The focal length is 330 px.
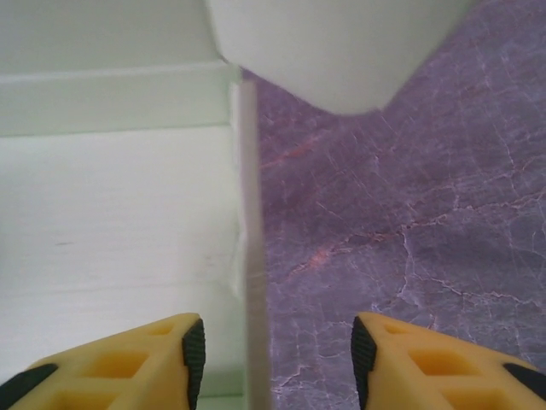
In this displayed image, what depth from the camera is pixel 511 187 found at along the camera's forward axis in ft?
0.608

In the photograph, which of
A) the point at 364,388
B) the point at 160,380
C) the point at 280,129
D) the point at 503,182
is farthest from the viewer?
the point at 280,129

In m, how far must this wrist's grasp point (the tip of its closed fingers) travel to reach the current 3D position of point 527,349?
0.138

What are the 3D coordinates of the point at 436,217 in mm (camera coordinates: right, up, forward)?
(98, -9, 203)

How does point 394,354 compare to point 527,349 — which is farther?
point 527,349

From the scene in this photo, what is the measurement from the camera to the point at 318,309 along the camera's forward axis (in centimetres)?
22.5

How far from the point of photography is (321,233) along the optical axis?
0.809 ft

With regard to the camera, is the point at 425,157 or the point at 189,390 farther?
the point at 425,157

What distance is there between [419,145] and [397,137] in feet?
0.057

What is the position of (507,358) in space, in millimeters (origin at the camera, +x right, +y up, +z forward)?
(45, -31, 65)

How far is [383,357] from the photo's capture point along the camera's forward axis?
0.228 ft

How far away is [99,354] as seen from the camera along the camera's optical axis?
2.68 inches

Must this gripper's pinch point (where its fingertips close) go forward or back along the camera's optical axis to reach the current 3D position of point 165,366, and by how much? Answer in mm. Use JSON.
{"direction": "back", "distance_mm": 28}

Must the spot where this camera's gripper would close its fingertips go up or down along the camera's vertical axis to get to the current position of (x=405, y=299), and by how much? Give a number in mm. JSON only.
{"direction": "down", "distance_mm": 22}

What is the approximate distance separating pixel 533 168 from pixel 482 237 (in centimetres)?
4.7

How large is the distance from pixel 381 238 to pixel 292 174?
0.325 feet

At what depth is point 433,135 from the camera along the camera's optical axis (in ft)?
0.735

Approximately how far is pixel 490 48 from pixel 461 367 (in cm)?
23.5

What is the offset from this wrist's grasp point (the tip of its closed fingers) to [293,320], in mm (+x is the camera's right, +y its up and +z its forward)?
(11, -48, 140)

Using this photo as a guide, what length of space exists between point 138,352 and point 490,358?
2.79 inches

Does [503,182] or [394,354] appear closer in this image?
[394,354]

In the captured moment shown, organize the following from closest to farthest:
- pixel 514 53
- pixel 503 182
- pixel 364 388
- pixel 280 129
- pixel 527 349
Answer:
pixel 364 388 → pixel 527 349 → pixel 503 182 → pixel 514 53 → pixel 280 129

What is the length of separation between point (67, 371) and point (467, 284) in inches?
7.34

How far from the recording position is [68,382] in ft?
0.190

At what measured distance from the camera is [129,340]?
7.3 centimetres

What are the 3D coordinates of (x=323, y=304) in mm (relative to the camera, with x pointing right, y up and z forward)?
(32, -69, 224)

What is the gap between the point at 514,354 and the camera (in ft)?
0.519
